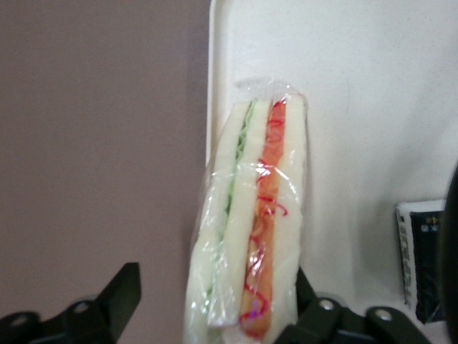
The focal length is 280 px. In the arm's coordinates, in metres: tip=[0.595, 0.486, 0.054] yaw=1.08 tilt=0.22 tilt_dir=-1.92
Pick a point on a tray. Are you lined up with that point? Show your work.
Tray: pixel (371, 93)
Spot straight below the gripper: (214, 267)
Gap right in the picture ~ 0.090 m
Gap up in the picture ~ 0.098 m
Picture right, in the arm's axes = (cos(yaw), sin(yaw)) = (cos(1.08), sin(1.08)) = (0.471, 0.882)
Picture up, in the arm's axes = (-sin(yaw), cos(yaw)) = (-0.882, 0.471)
Move = gap right * picture right + gap up * picture up = 0.090 * (0.471, 0.882) + 0.098 * (-0.882, 0.471) = (-0.044, 0.126) m
Goal = tip + move = (0.595, 0.486) + (-0.044, 0.126) = (0.551, 0.612) m
Distance to move = sqrt((-0.044)**2 + 0.126**2) = 0.133 m
Lined up (within 0.02 m)? 0.133 >= 0.02, so no
